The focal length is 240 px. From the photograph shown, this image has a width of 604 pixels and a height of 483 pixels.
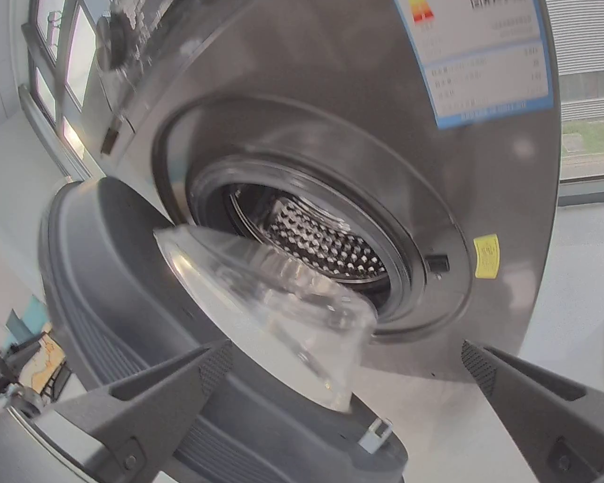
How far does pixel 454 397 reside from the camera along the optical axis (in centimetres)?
43.8

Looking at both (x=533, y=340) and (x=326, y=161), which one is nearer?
(x=326, y=161)

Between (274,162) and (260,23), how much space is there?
0.109 metres

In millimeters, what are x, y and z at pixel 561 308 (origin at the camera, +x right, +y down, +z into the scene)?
(624, 185, 391)

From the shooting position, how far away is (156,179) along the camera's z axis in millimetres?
323

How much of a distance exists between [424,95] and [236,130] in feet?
0.483

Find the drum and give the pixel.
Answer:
[312, 240]

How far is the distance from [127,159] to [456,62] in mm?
411

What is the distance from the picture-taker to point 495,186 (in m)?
0.121

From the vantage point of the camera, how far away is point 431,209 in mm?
162

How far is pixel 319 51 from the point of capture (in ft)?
0.366

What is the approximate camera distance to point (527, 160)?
0.324 ft

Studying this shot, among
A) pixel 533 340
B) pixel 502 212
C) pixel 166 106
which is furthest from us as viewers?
pixel 533 340

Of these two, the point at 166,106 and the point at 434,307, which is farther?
the point at 434,307

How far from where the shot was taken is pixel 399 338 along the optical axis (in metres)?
0.366

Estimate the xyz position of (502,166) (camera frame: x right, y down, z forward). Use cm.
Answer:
(11.6, -4.3, 11.0)

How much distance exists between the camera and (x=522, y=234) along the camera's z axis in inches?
5.26

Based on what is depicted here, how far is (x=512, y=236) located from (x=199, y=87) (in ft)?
0.872
